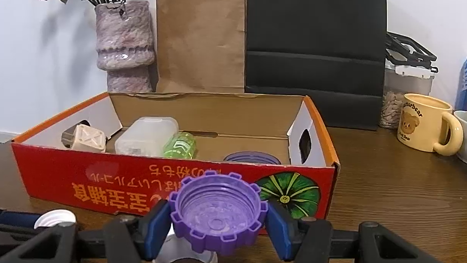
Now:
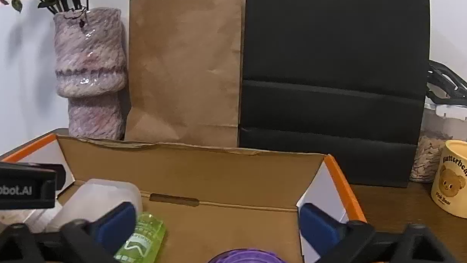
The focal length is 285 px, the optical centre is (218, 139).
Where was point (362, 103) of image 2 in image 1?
[334, 65]
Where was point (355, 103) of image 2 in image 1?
[329, 65]
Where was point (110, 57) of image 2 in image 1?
[143, 38]
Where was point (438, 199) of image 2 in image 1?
[400, 137]
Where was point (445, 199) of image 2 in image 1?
[406, 136]
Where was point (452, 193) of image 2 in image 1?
[410, 131]
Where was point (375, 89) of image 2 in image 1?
[343, 54]
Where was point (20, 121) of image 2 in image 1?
[54, 99]
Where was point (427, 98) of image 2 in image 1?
[387, 61]
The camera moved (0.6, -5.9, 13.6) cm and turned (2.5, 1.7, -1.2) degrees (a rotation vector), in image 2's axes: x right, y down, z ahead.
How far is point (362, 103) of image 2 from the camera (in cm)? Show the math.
Match in image 1: (334, 65)
Lens distortion: too large to triangulate
Depth ≈ 33.4 cm
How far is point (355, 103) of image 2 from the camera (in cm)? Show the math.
Match in image 1: (329, 65)
Lens distortion: too large to triangulate
Depth ≈ 33.7 cm
